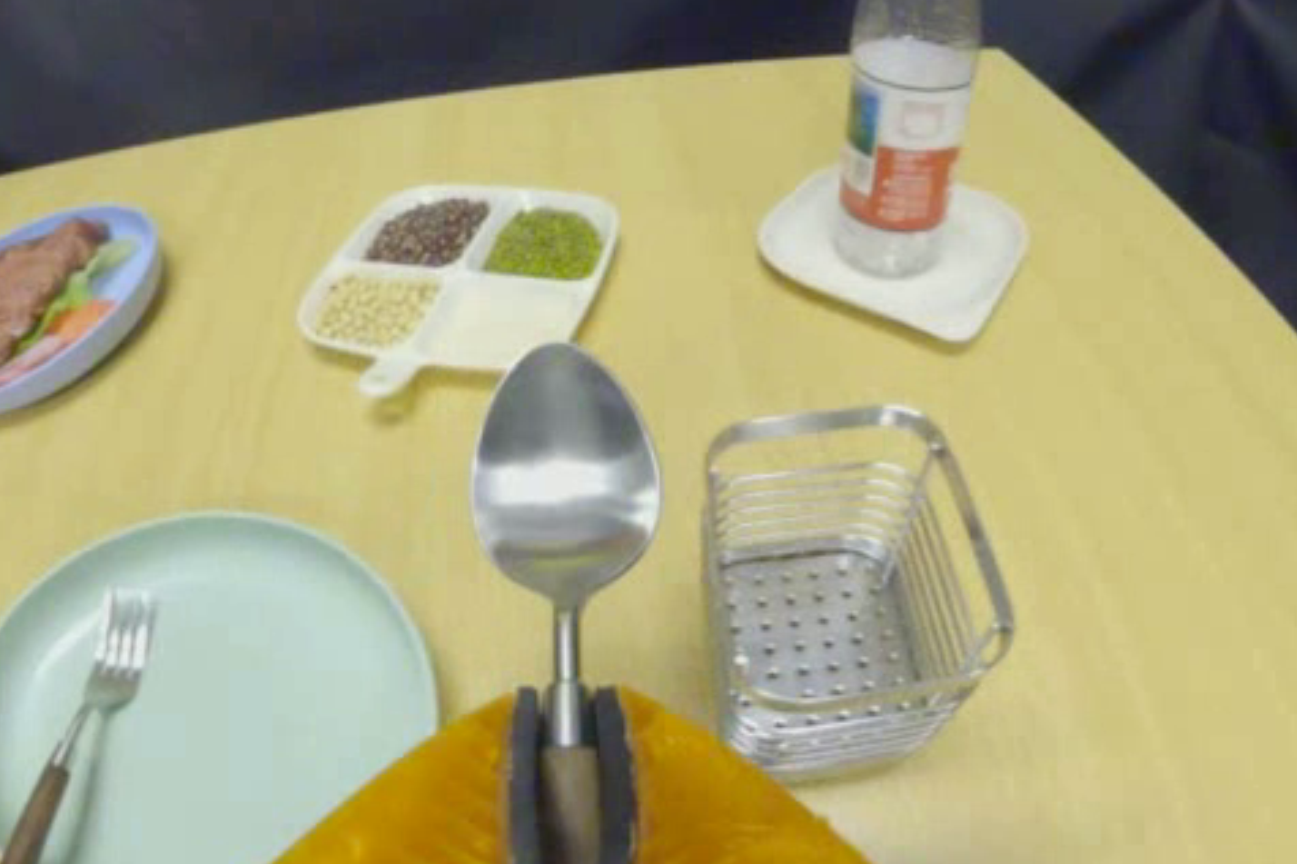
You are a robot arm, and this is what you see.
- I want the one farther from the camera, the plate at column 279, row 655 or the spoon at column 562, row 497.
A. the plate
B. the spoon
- A
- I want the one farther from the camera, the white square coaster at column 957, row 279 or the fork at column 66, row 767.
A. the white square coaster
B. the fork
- A
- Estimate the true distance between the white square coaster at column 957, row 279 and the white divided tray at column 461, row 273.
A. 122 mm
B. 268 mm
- B
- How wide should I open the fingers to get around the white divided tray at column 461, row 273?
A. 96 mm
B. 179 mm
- B
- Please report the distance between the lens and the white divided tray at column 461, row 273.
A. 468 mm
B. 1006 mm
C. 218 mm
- A
